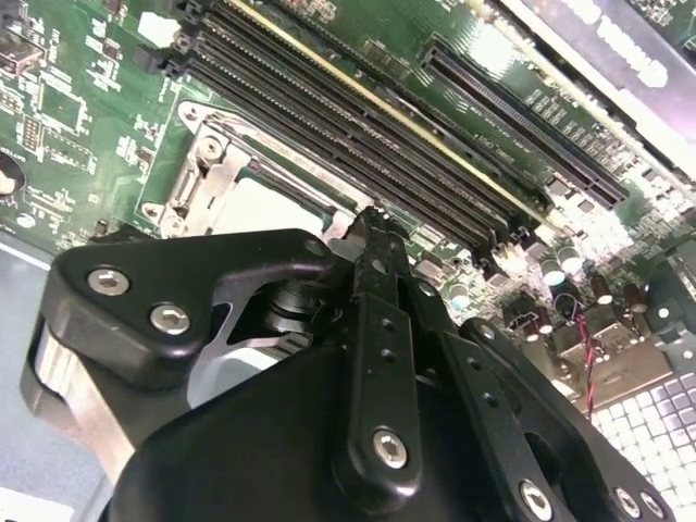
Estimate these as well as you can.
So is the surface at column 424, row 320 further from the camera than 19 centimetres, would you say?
No

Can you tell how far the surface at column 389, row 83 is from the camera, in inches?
Approximately 5.6 inches

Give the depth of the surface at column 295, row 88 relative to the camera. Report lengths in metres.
Approximately 0.150 metres

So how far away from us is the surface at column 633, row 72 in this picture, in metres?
Approximately 0.073 metres

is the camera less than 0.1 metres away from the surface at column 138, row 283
Yes

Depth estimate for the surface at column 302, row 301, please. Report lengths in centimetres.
Approximately 10.9 centimetres

